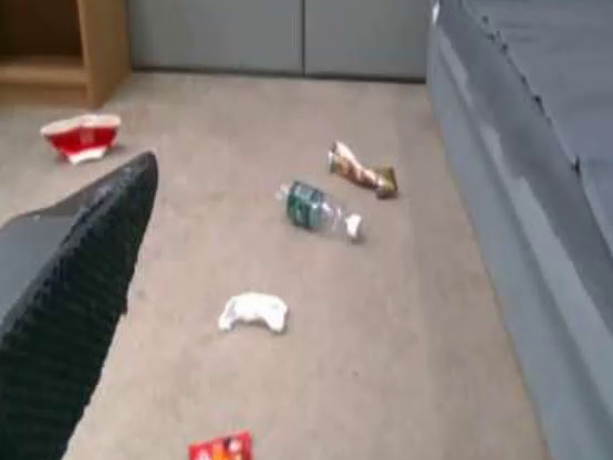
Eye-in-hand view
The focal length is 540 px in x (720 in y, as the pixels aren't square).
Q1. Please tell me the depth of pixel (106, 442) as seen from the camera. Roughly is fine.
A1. Relative to the camera, pixel (106, 442) sits at a depth of 0.70 meters.

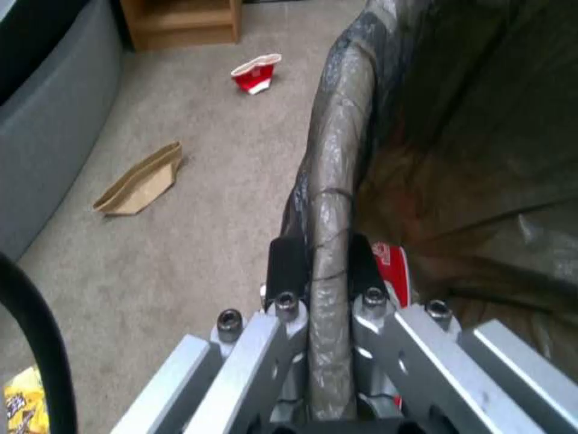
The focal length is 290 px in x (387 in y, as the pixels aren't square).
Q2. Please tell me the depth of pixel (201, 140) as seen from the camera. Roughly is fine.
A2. Relative to the camera, pixel (201, 140) sits at a depth of 0.82 meters.

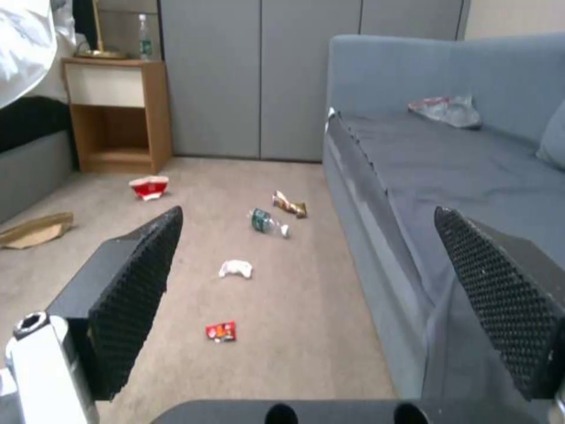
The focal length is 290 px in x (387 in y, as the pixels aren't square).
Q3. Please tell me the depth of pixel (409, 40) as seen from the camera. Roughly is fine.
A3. Relative to the camera, pixel (409, 40) sits at a depth of 1.52 meters.

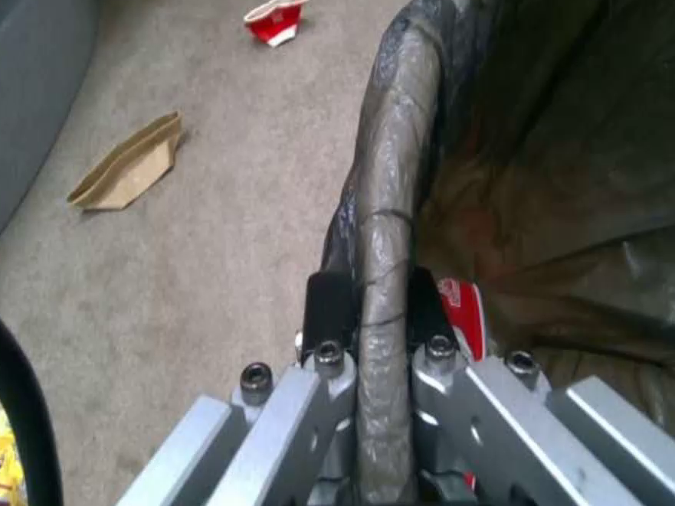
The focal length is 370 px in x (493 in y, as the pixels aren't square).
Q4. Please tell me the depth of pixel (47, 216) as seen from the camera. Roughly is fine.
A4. Relative to the camera, pixel (47, 216) sits at a depth of 0.66 meters.

